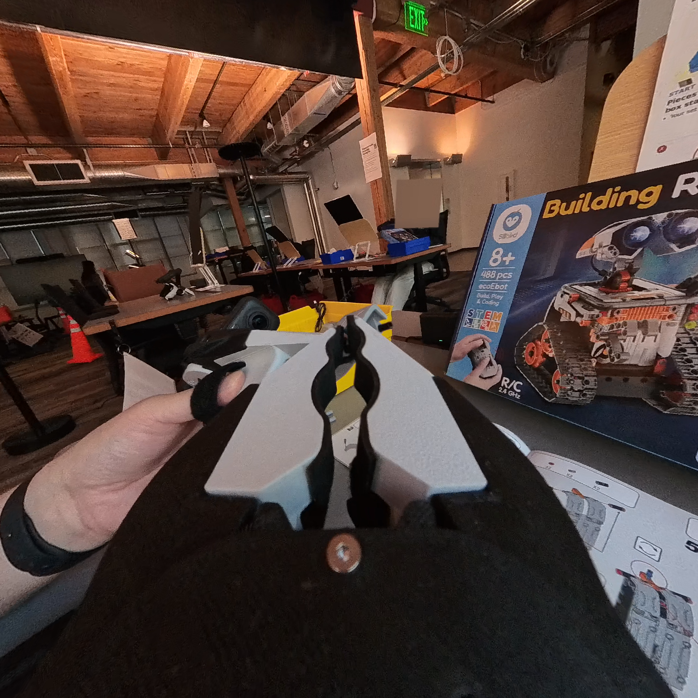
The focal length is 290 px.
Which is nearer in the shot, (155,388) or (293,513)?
(293,513)

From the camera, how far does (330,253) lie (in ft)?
9.391

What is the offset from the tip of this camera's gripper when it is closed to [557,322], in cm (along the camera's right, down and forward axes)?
(20.2, -1.2, 12.8)

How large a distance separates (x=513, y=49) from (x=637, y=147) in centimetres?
619.0

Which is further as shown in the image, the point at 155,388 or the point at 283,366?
the point at 155,388

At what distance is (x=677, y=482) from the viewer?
0.716 ft

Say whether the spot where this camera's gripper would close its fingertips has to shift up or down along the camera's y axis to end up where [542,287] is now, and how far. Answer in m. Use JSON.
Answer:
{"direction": "up", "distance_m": 0.050}

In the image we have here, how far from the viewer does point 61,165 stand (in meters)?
4.328

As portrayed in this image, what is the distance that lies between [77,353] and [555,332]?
5.336 meters

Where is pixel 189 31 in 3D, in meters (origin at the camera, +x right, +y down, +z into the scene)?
(-1.179, -2.356, 2.170)

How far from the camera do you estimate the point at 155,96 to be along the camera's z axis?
13.546ft

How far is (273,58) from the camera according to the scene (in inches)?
99.20

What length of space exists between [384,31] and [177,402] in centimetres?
446.6

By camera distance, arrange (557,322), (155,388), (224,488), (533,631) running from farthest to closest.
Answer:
1. (155,388)
2. (557,322)
3. (224,488)
4. (533,631)

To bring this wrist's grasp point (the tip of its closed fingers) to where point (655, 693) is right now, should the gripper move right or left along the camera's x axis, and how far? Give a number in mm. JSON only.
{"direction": "right", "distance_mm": 43}

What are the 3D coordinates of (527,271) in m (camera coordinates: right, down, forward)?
(0.191, -0.083, 0.314)

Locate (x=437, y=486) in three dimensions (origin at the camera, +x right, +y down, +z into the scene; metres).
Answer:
(0.019, 0.030, 0.064)

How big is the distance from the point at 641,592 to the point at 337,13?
413.1 centimetres

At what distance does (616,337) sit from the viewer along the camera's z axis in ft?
0.795

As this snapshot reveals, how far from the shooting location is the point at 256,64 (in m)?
2.515

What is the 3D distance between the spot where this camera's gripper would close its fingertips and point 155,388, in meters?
1.482

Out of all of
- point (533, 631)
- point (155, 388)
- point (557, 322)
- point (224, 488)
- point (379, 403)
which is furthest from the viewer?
point (155, 388)

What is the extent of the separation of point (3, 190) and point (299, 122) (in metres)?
4.479

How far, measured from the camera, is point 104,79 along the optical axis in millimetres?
3596

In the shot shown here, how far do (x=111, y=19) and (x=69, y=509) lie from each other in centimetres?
318.7

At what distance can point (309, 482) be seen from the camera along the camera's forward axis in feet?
0.232

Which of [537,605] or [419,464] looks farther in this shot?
[419,464]
